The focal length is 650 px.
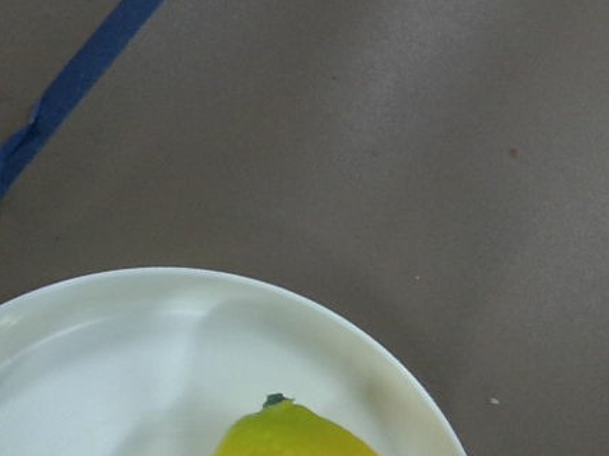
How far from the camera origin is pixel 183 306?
18.2cm

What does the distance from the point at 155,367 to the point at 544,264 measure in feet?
0.408

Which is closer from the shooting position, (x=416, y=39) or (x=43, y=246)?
(x=43, y=246)

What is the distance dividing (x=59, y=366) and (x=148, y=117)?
0.077m

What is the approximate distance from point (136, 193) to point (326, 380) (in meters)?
0.079

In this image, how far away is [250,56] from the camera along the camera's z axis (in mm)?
202

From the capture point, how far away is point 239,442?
0.158 metres

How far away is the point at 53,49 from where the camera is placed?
0.643 ft

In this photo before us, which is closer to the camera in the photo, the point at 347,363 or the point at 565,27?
the point at 347,363

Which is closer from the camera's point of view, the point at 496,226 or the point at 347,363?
the point at 347,363

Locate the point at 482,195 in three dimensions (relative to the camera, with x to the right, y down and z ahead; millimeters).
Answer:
(56, -10, 207)

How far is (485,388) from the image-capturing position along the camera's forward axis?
0.200 metres

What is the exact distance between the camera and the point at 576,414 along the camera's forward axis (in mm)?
202

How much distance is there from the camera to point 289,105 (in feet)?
0.663

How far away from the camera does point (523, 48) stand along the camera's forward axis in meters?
0.214

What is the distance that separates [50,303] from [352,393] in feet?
0.289

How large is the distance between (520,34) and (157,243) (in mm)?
133

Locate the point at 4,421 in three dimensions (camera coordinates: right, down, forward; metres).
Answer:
(-0.083, 0.054, 0.175)

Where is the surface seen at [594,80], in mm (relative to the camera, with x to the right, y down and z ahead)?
(94, -48, 215)

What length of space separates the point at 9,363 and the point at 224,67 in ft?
0.348

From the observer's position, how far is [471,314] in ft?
0.663
